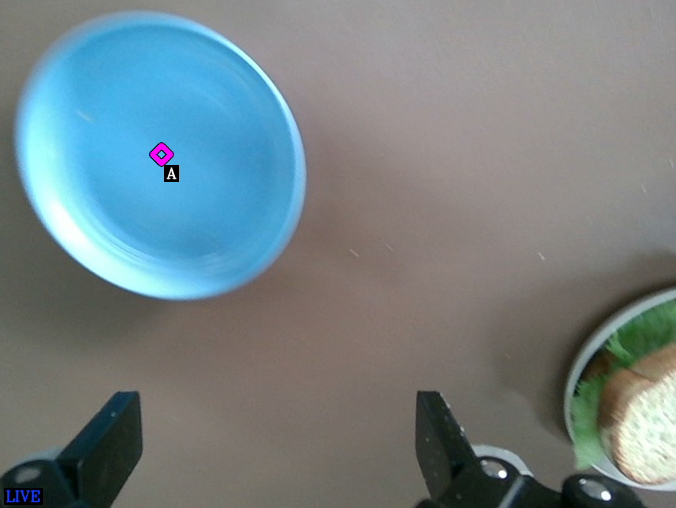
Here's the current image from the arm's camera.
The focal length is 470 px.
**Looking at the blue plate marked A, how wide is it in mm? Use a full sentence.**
From the image, the width of the blue plate marked A is estimated at 218 millimeters.

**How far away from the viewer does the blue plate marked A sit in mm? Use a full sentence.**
The camera sees the blue plate marked A at a depth of 343 millimeters.

